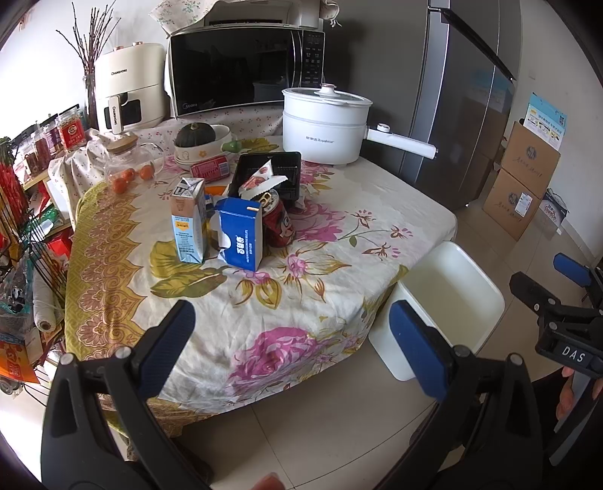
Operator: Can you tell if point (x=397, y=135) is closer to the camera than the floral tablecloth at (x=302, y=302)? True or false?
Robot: false
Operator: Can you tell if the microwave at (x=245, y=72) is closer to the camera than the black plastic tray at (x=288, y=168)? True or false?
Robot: false
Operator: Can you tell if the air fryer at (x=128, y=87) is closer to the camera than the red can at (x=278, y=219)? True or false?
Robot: false
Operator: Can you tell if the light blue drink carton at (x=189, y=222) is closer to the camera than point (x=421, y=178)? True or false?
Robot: true
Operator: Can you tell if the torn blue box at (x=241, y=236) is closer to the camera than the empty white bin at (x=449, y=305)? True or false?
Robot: true
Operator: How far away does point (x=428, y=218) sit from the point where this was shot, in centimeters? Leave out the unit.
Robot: 42.8
